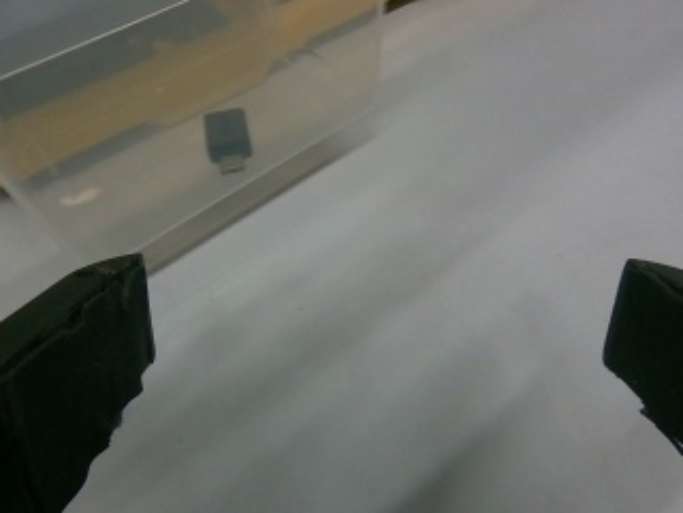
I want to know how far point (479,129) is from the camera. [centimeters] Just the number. 19.7
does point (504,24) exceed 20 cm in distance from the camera yep
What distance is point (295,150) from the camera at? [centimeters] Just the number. 19.3
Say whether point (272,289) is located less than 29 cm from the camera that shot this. yep
